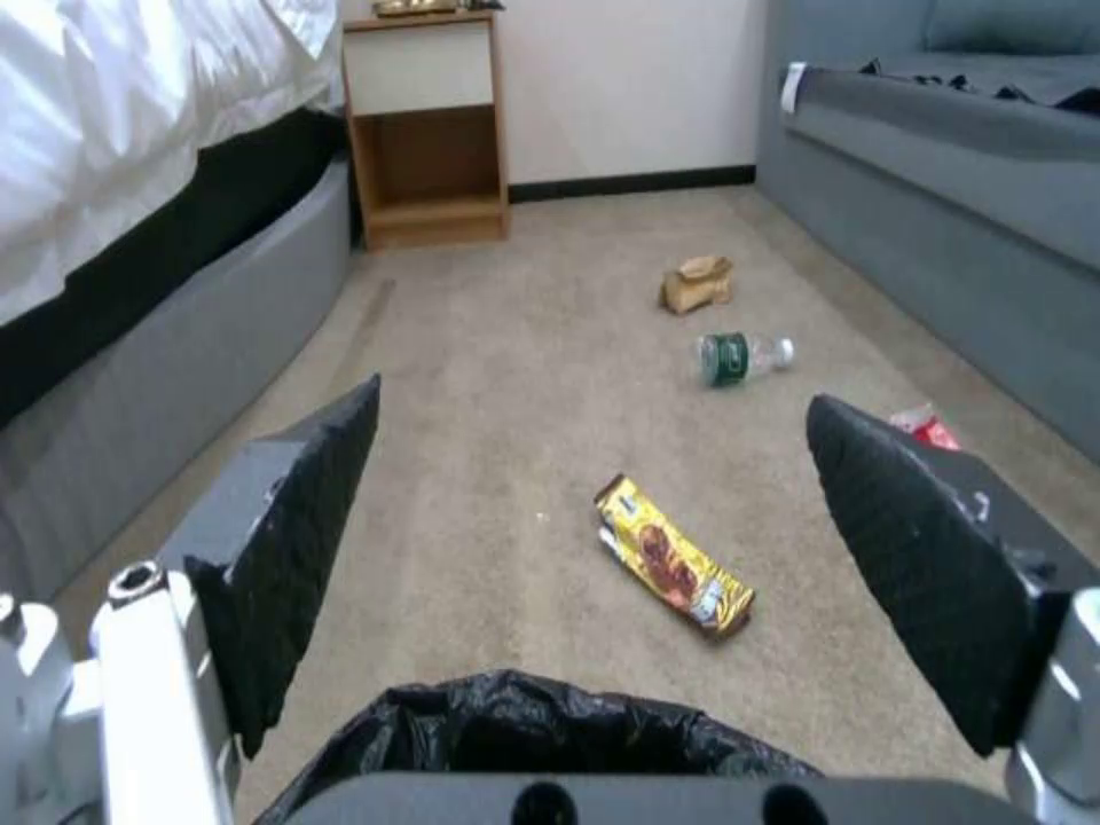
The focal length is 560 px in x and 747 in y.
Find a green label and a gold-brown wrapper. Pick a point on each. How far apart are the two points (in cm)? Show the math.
Green label: at (740, 354), depth ~ 89.6 cm
Gold-brown wrapper: at (675, 570), depth ~ 62.3 cm
Offset in the image plane ~ 26.0 cm
Depth offset = 89.6 - 62.3 = 27.3 cm
Distance = sqrt(offset in the image plane**2 + depth offset**2) = sqrt(26.0**2 + 27.3**2) = 37.7 cm
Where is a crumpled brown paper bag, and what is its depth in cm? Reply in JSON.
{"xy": [696, 282], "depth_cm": 115.6}
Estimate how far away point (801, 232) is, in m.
1.477
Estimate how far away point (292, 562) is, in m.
0.098
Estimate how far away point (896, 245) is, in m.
1.090
